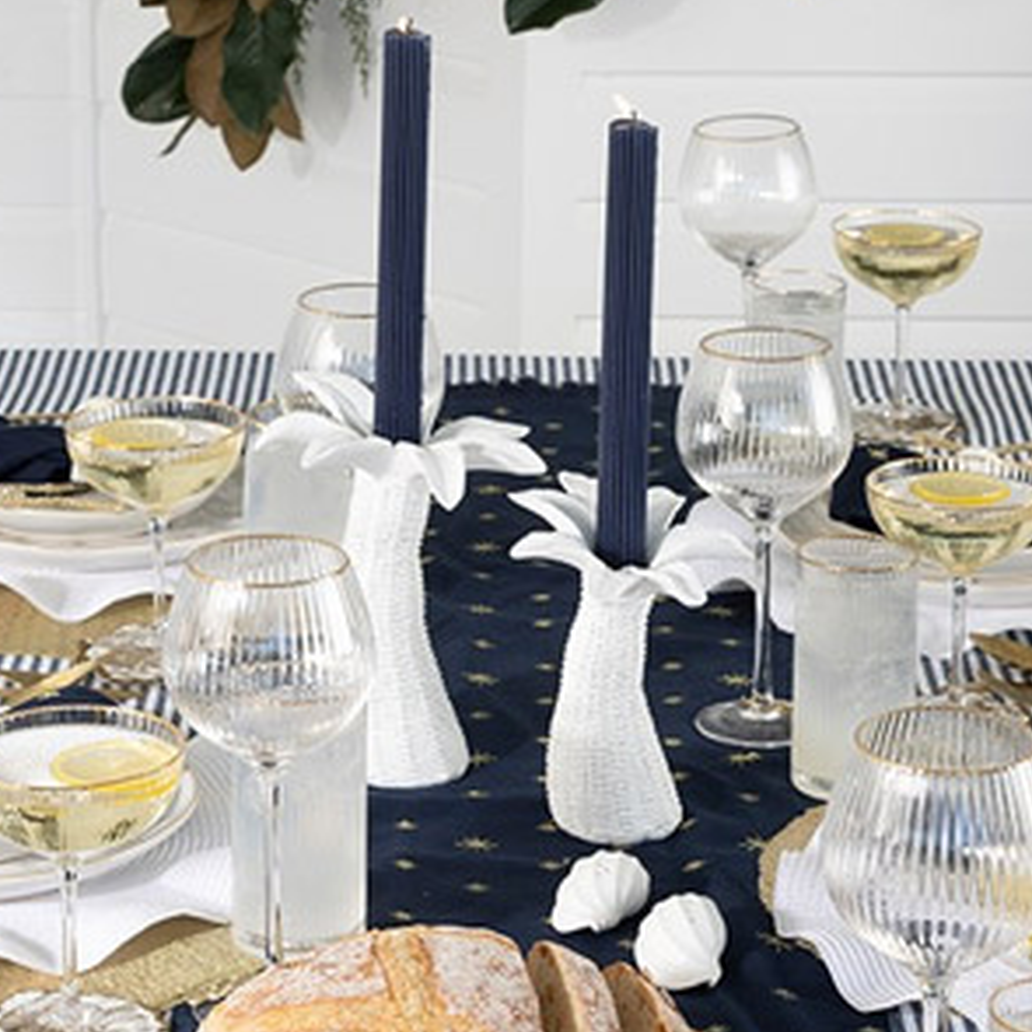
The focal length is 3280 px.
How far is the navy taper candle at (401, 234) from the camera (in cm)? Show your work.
Opposite edges: (406, 26), (398, 443)
Real span ≈ 23.8 cm
Span in pixels = √((406 - 398)² + (443 - 26)²) = 417 px
Depth = focal length × real span / span in pixels = 3280 × 23.8 / 417 = 187.2 cm
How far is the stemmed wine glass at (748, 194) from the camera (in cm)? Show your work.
Opposite edges: (747, 112), (747, 277)
Real span ≈ 12.9 cm
Span in pixels = 277 - 112 = 165 px
Depth = focal length × real span / span in pixels = 3280 × 12.9 / 165 = 256.4 cm
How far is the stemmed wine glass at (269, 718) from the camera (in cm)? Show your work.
Opposite edges: (269, 534), (269, 964)
Real span ≈ 20.1 cm
Span in pixels = 964 - 534 = 430 px
Depth = focal length × real span / span in pixels = 3280 × 20.1 / 430 = 153.3 cm
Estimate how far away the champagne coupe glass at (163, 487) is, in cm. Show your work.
Opposite edges: (154, 396), (154, 681)
Real span ≈ 18.3 cm
Span in pixels = 681 - 396 = 285 px
Depth = focal length × real span / span in pixels = 3280 × 18.3 / 285 = 210.6 cm
